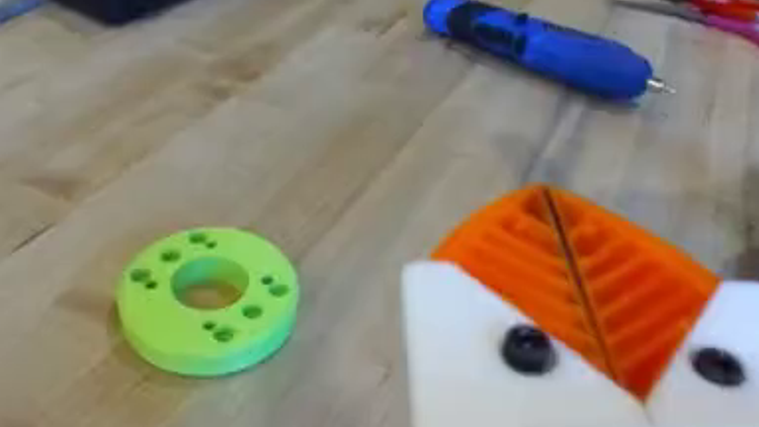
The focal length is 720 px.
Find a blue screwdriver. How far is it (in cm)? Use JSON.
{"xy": [538, 44], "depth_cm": 60.5}
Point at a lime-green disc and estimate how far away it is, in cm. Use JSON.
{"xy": [208, 301], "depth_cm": 36.8}
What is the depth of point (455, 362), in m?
0.109
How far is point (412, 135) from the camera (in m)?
0.529
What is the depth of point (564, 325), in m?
0.128
